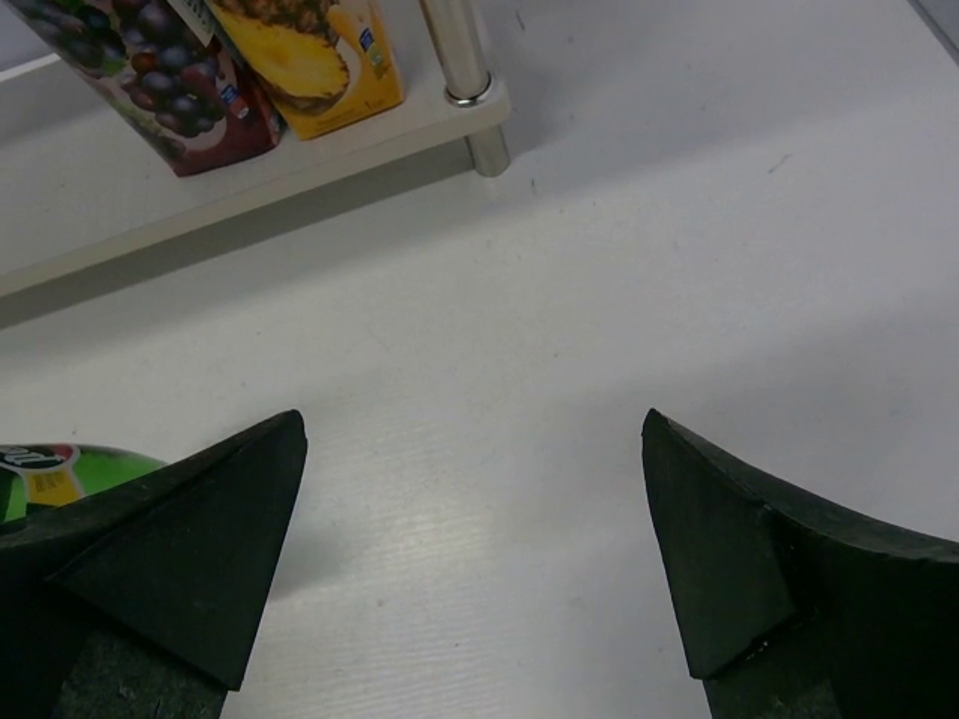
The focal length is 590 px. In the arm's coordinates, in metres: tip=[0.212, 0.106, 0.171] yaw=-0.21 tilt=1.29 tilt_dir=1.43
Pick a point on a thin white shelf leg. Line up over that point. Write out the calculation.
Thin white shelf leg: pixel (451, 38)
Going straight down, the gripper lands at: (560, 520)
Gap right in the image ≈ -0.035 m
Gap up in the image ≈ 0.230 m
Image right, in the arm's axes = (cos(yaw), sin(yaw)) = (cos(-0.21), sin(-0.21)) = (0.978, -0.208)
Image up, in the arm's axes = (-sin(yaw), cos(yaw)) = (0.208, 0.978)
Move = gap right × image right + gap up × image up = -0.035 × (0.978, -0.208) + 0.230 × (0.208, 0.978) = (0.014, 0.232) m
Goal = tip + move = (0.212, 0.106) + (0.014, 0.232) = (0.226, 0.338) m
Distance to move = √(0.014² + 0.232²) = 0.232 m
Lined up before moving (within 0.02 m)? 0.232 ≥ 0.02, so no
